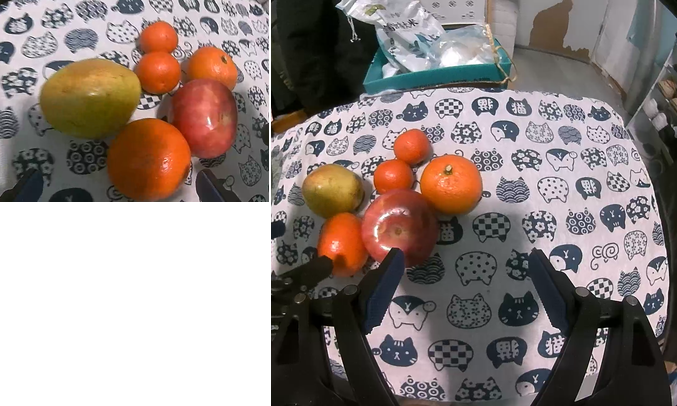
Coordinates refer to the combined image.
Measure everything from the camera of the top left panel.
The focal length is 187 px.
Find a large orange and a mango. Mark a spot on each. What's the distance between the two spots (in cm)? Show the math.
Large orange: pixel (148, 159), depth ≈ 12.2 cm
Mango: pixel (89, 98), depth ≈ 11.9 cm
Difference in the image plane ≈ 5.6 cm
Depth difference = 12.2 − 11.9 = 0.3 cm
Distance = √(difference in the image plane² + depth difference²) = √(5.6² + 0.3²) = 5.6 cm
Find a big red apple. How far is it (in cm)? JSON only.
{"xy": [204, 118], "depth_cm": 13.5}
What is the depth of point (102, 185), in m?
0.158
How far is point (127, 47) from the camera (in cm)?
21.4
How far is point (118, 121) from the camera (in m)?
0.137
